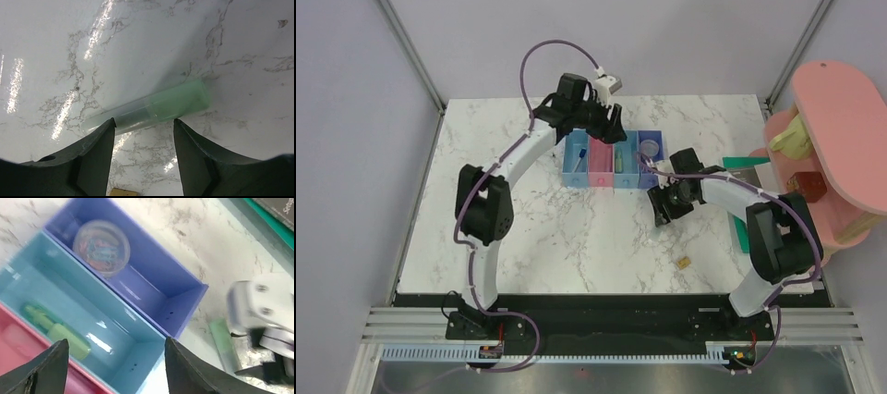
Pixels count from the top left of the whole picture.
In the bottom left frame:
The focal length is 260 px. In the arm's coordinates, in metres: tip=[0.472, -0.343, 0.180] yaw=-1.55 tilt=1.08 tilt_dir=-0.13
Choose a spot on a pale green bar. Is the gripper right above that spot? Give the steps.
Pale green bar: pixel (61, 333)
Going straight down, the gripper lands at: (80, 353)
Error right in the picture ≈ -0.023 m
Error up in the picture ≈ 0.020 m
Picture right, in the arm's axes = (cos(yaw), sin(yaw)) = (cos(-1.55), sin(-1.55)) = (0.021, -1.000)
Picture up, in the arm's axes = (-sin(yaw), cos(yaw)) = (1.000, 0.021)
Move = error right · picture right + error up · picture up = -0.023 · (0.021, -1.000) + 0.020 · (1.000, 0.021) = (0.020, 0.023) m
Target = tip + move = (0.472, -0.343) + (0.020, 0.023) = (0.492, -0.320) m
Distance to move = √(0.020² + 0.023²) = 0.030 m
Lined up (within 0.02 m)? 0.030 ≥ 0.02, so no
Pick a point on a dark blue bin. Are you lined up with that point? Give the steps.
Dark blue bin: pixel (168, 296)
Going straight down, the gripper lands at: (80, 353)
Error right in the picture ≈ 0.114 m
Error up in the picture ≈ 0.075 m
Picture right, in the arm's axes = (cos(yaw), sin(yaw)) = (cos(-1.55), sin(-1.55)) = (0.021, -1.000)
Picture up, in the arm's axes = (-sin(yaw), cos(yaw)) = (1.000, 0.021)
Move = error right · picture right + error up · picture up = 0.114 · (0.021, -1.000) + 0.075 · (1.000, 0.021) = (0.077, -0.112) m
Target = tip + move = (0.472, -0.343) + (0.077, -0.112) = (0.549, -0.455) m
Distance to move = √(0.077² + (-0.112)²) = 0.136 m
Lined up (within 0.02 m)? 0.136 ≥ 0.02, so no
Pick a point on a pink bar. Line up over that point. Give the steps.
Pink bar: pixel (76, 385)
Going straight down, the gripper lands at: (80, 353)
Error right in the picture ≈ -0.005 m
Error up in the picture ≈ -0.034 m
Picture right, in the arm's axes = (cos(yaw), sin(yaw)) = (cos(-1.55), sin(-1.55)) = (0.021, -1.000)
Picture up, in the arm's axes = (-sin(yaw), cos(yaw)) = (1.000, 0.021)
Move = error right · picture right + error up · picture up = -0.005 · (0.021, -1.000) + (-0.034) · (1.000, 0.021) = (-0.034, 0.004) m
Target = tip + move = (0.472, -0.343) + (-0.034, 0.004) = (0.438, -0.339) m
Distance to move = √((-0.034)² + 0.004²) = 0.034 m
Lined up before the move (within 0.02 m)? 0.034 ≥ 0.02, so no
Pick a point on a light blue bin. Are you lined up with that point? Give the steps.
Light blue bin: pixel (131, 351)
Going straight down, the gripper lands at: (80, 353)
Error right in the picture ≈ 0.064 m
Error up in the picture ≈ 0.004 m
Picture right, in the arm's axes = (cos(yaw), sin(yaw)) = (cos(-1.55), sin(-1.55)) = (0.021, -1.000)
Picture up, in the arm's axes = (-sin(yaw), cos(yaw)) = (1.000, 0.021)
Move = error right · picture right + error up · picture up = 0.064 · (0.021, -1.000) + 0.004 · (1.000, 0.021) = (0.005, -0.064) m
Target = tip + move = (0.472, -0.343) + (0.005, -0.064) = (0.477, -0.407) m
Distance to move = √(0.005² + (-0.064)²) = 0.064 m
Lined up (within 0.02 m)? 0.064 ≥ 0.02, so no
